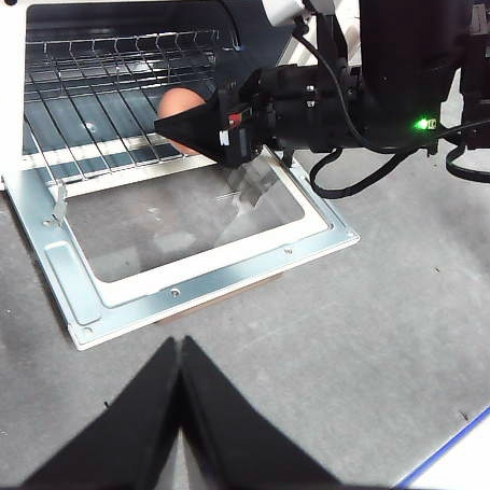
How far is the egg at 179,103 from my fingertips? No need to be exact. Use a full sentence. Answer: From the fingertips, the distance to the egg at 179,103 comes to 35 cm.
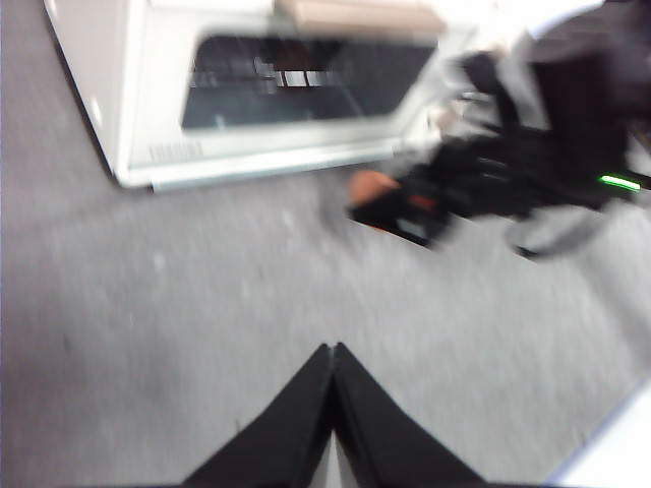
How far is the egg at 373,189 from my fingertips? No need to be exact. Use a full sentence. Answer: From the fingertips, the distance to the egg at 373,189 comes to 28 cm.
